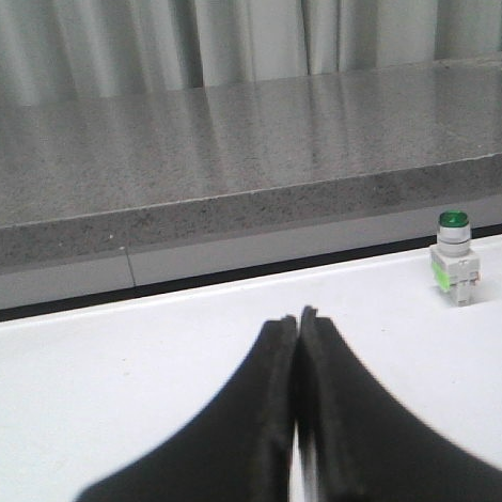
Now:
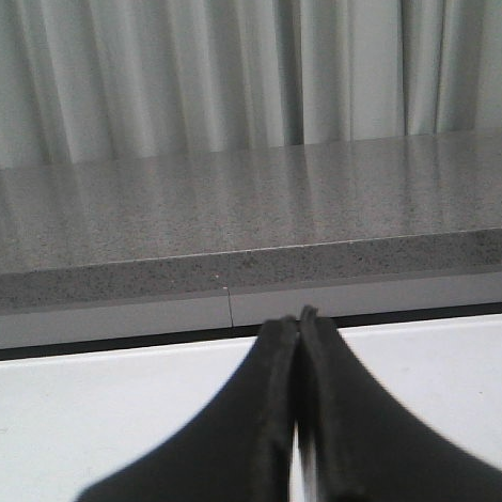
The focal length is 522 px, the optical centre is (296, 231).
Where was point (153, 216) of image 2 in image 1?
[35, 173]
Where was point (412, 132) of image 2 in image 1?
[315, 72]
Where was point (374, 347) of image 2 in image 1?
[281, 295]
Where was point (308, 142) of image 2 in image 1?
[208, 84]
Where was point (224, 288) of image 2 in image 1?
[121, 249]
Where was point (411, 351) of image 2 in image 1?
[318, 297]
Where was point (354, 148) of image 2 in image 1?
[256, 90]
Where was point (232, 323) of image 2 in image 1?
[133, 283]
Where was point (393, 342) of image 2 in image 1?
[300, 289]
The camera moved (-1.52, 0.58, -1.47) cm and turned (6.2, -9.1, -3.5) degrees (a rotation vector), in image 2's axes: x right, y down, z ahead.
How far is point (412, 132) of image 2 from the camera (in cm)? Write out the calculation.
Match in image 1: (315, 72)
Lens distortion: small
Without the rotation = (315, 72) rotated by (-6.2, 9.1, 3.5) degrees = (406, 134)
Shift in x = 406 - 412 = -6 px, too small to triangulate
Depth ~ 113.0 cm
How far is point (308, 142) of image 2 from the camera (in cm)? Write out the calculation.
Match in image 1: (208, 84)
Lens distortion: small
Without the rotation = (208, 84) rotated by (-6.2, 9.1, 3.5) degrees = (300, 143)
Shift in x = 300 - 308 = -8 px, too small to triangulate
Depth ~ 112.4 cm
